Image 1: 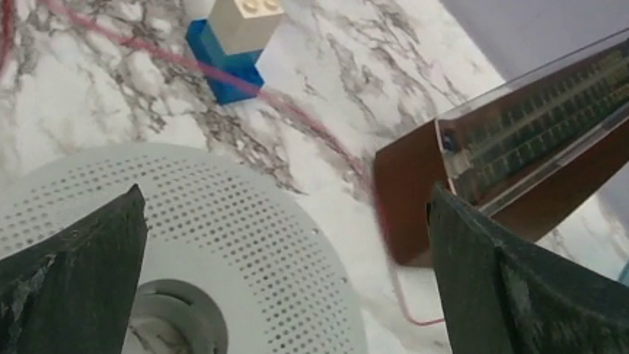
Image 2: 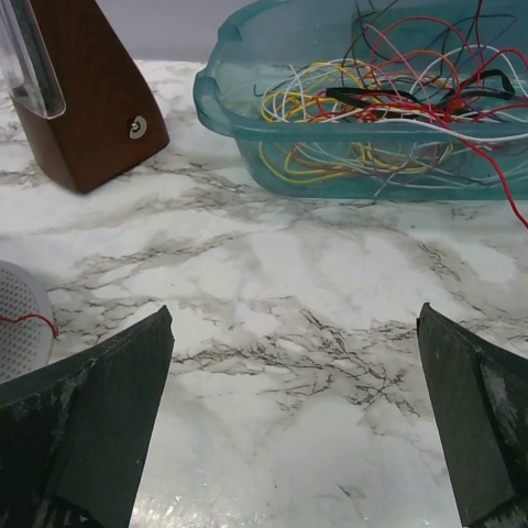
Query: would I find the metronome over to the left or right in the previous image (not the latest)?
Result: right
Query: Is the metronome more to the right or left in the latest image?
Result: left
